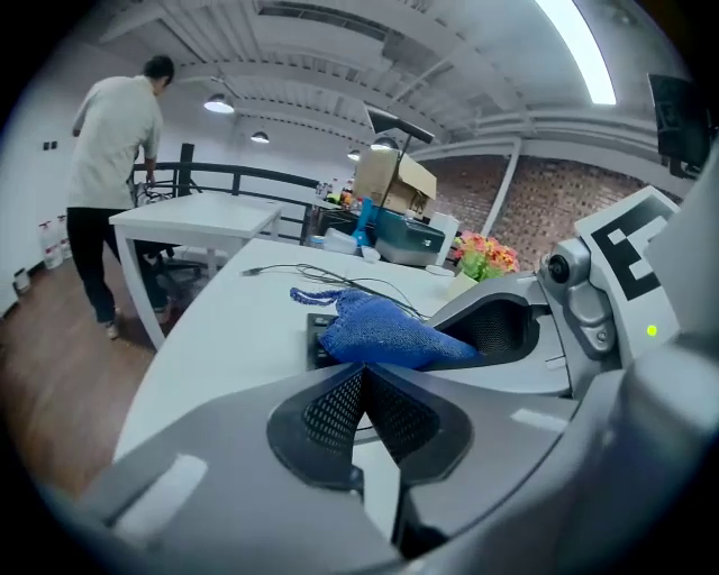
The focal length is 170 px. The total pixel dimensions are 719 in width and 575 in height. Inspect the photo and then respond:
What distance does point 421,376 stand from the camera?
0.089 meters

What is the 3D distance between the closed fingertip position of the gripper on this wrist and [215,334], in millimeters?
165

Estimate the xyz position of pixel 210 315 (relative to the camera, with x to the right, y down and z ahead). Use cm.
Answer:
(-17.7, 3.7, 15.9)

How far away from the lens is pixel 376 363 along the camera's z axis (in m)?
0.111

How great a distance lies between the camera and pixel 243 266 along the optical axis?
0.869 ft

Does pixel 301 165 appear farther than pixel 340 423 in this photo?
Yes

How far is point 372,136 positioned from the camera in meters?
3.558

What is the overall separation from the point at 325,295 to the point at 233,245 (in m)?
0.473

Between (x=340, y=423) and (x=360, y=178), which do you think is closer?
(x=340, y=423)

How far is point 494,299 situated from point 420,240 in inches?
17.97

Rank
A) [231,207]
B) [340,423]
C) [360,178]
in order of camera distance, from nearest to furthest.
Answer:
1. [340,423]
2. [231,207]
3. [360,178]

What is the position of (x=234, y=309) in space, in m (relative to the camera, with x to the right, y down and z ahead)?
(-0.158, 0.032, 0.181)

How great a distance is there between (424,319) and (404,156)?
824 mm

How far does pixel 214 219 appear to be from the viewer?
1.409ft

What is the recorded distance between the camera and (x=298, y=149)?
365.8 centimetres

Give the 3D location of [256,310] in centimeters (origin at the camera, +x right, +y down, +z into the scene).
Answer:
(-13.3, 3.4, 19.4)

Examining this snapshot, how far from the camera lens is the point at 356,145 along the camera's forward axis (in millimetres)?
3738

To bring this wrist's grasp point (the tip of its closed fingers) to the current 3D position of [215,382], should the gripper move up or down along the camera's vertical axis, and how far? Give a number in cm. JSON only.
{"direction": "down", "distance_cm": 3.1}

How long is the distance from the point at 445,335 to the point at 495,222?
8.635 feet

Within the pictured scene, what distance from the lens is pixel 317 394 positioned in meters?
0.063

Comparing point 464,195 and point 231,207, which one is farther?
point 464,195

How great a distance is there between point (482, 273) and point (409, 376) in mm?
390

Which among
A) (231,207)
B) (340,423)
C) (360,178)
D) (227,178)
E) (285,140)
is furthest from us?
(285,140)

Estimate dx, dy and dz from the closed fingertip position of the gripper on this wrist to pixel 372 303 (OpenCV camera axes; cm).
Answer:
(0.0, -3.9, 0.6)

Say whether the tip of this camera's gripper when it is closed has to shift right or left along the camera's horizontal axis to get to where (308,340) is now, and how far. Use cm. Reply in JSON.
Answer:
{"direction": "left", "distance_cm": 5.8}

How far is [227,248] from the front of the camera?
422mm

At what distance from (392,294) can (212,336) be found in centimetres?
30.3
